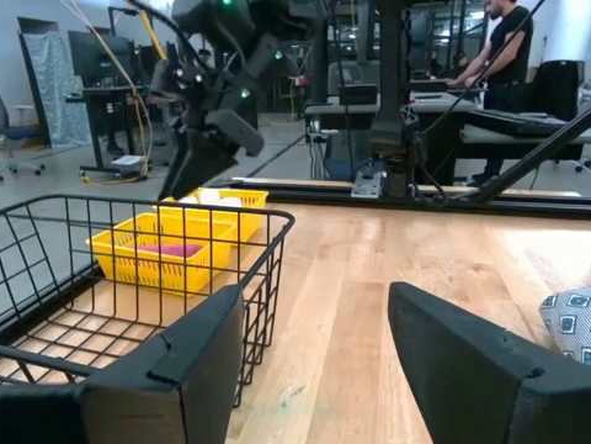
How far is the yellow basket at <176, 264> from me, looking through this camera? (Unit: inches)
Estimated at 17.0 in.
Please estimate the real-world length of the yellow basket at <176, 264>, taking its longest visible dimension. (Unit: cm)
17.4 cm.
